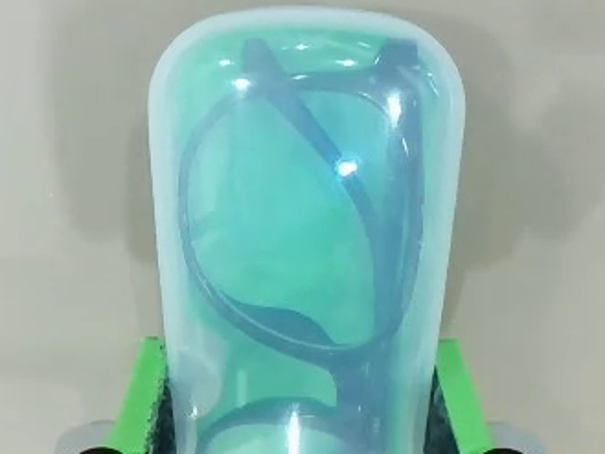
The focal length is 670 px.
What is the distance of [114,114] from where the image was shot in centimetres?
15.0

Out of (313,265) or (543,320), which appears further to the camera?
(543,320)

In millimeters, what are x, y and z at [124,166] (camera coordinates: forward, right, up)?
(154, -42, 14)

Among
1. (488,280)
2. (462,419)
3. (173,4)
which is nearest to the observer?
(462,419)

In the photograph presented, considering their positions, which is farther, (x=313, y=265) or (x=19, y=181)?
(x=19, y=181)

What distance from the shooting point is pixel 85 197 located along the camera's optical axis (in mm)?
156

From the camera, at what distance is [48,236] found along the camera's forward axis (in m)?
0.160

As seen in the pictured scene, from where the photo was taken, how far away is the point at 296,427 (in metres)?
0.135

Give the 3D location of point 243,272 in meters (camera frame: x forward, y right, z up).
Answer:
(0.129, -0.012, -0.009)

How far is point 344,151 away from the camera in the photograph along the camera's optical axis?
0.125 m

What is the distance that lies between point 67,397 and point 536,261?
0.438ft

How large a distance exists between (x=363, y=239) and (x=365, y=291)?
0.010 meters

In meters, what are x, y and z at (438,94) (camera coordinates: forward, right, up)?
(0.124, 0.026, 0.025)

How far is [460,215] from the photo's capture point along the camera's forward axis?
0.160 meters

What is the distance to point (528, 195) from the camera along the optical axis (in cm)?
15.9

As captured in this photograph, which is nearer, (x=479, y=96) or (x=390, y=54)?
(x=390, y=54)

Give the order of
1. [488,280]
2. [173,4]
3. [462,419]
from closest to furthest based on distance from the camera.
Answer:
1. [462,419]
2. [173,4]
3. [488,280]

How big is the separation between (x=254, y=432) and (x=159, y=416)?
2.3cm

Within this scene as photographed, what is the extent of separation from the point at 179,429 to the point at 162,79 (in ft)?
0.240

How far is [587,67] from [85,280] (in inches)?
5.36

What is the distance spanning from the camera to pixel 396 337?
0.431ft

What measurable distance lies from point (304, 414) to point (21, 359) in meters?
0.087

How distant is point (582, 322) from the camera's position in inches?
6.75
